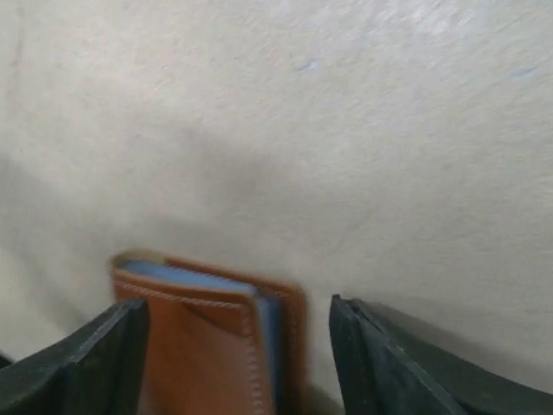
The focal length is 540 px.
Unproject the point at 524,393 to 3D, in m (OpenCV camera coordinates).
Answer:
(0.036, 0.027, 0.080)

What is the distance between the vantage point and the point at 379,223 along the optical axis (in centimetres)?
15.1

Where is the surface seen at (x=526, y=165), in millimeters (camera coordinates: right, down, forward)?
(59, -10, 129)

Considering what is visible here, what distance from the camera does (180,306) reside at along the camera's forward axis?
171mm

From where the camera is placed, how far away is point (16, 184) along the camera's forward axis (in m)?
0.235

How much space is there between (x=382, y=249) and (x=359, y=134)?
0.033m

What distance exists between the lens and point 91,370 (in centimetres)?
9.4

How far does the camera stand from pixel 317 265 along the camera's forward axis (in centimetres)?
16.4

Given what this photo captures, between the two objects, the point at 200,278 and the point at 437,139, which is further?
the point at 200,278

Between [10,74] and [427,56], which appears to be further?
[10,74]

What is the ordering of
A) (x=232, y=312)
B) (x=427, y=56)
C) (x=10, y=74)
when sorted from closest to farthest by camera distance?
(x=427, y=56) → (x=232, y=312) → (x=10, y=74)

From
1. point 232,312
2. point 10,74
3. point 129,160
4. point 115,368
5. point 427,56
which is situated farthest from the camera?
point 10,74

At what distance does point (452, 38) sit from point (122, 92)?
0.375ft

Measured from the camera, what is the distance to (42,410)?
0.072 meters

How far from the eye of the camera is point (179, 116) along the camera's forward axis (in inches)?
7.01

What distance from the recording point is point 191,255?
190 mm

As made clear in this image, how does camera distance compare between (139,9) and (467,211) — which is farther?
(139,9)

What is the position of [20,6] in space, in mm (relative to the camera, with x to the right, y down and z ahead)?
(-103, -81, 207)

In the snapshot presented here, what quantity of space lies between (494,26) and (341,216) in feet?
0.206

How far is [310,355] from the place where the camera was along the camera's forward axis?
174 millimetres

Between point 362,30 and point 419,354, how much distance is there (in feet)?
0.276

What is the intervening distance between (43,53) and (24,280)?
0.359ft

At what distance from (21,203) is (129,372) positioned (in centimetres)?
14.6
